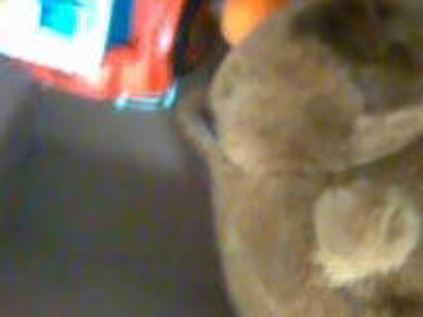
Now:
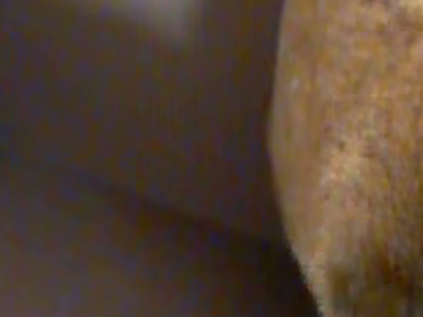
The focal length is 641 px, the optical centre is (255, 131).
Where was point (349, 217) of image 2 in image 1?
[231, 267]
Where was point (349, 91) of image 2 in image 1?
[225, 204]
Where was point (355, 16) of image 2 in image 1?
[225, 168]
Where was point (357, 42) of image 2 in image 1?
[226, 180]
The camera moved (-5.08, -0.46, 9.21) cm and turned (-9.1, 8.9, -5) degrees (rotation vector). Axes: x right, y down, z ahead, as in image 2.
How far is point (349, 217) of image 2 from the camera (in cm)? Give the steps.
In image 1: (231, 267)
Lens distortion: small
With the camera's turn undone = (231, 267) rotated by (9.1, -8.9, 5) degrees = (124, 158)
Parallax in x = 124 - 349 = -225 px
Pixels from centre = 124 - 255 = -131 px
Depth = (focal length · move right - pixels from centre · move ahead) / parallax = (641 · (-5.08) - (-131) · 9.21) / (-225) = (-3256.28 - (-1206.51)) / (-225) = -2049.77 / (-225) = 9.1 cm
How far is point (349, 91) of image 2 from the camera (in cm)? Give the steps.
In image 1: (225, 204)
Lens distortion: small
With the camera's turn undone = (225, 204) rotated by (9.1, -8.9, 5) degrees = (122, 95)
Parallax in x = 122 - 349 = -227 px
Pixels from centre = 122 - 255 = -133 px
Depth = (focal length · move right - pixels from centre · move ahead) / parallax = (641 · (-5.08) - (-133) · 9.21) / (-227) = (-3256.28 - (-1224.93)) / (-227) = -2031.35 / (-227) = 8.9 cm
